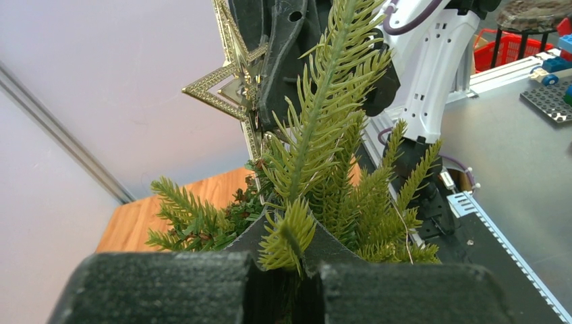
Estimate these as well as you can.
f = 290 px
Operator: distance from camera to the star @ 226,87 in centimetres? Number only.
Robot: 11.3
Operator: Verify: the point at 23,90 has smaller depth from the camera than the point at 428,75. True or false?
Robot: false
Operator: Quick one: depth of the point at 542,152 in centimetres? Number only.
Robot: 55.6
